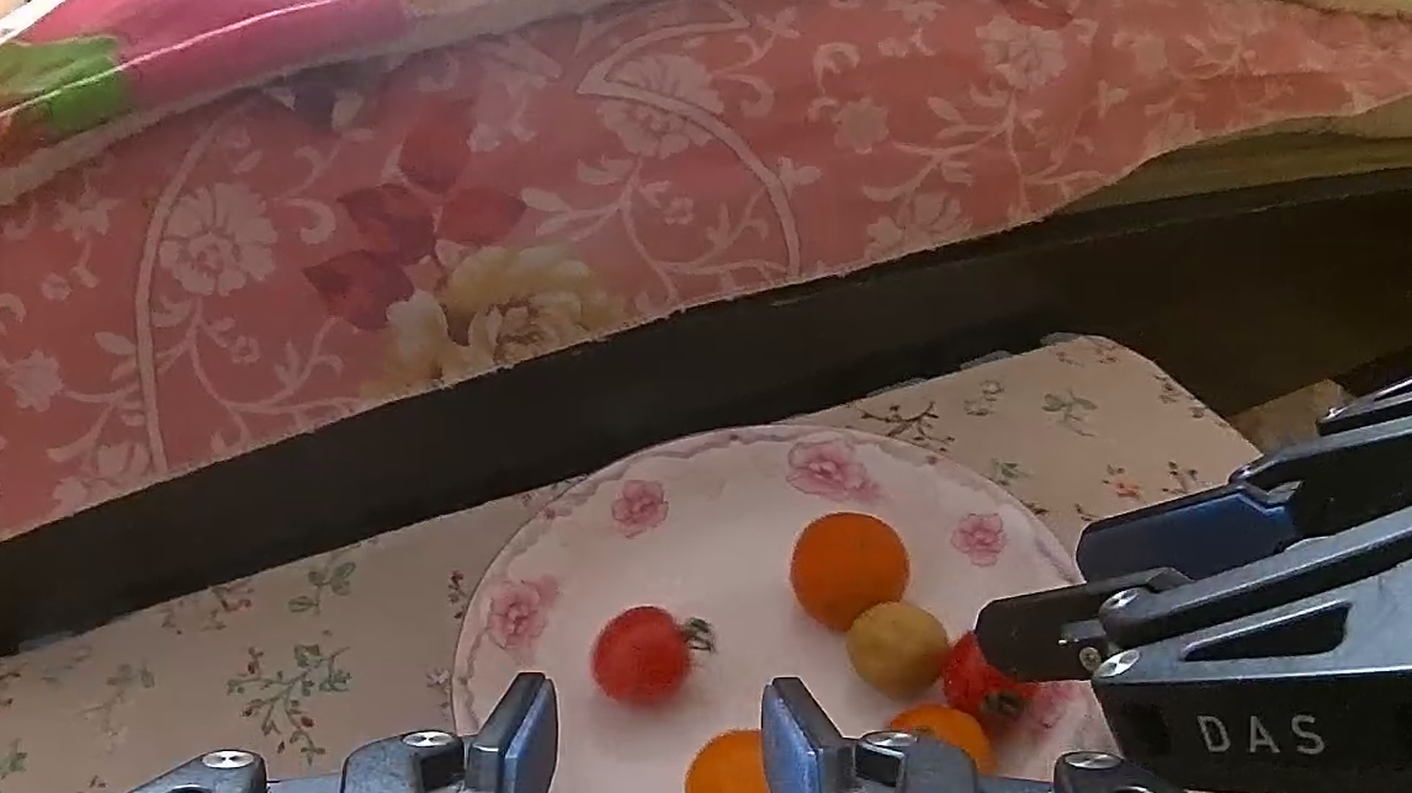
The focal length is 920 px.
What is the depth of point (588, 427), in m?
0.352
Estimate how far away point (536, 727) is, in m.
0.124
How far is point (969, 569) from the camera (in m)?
0.282
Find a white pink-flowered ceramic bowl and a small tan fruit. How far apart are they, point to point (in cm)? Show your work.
White pink-flowered ceramic bowl: at (696, 523), depth: about 31.2 cm
Small tan fruit: at (895, 645), depth: about 24.7 cm
Offset in the image plane: about 6.2 cm
Depth offset = 31.2 - 24.7 = 6.5 cm
Total distance = sqrt(offset in the image plane^2 + depth offset^2) = sqrt(6.2^2 + 6.5^2) = 9.0 cm
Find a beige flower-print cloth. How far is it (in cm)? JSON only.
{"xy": [298, 663], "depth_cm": 29.9}
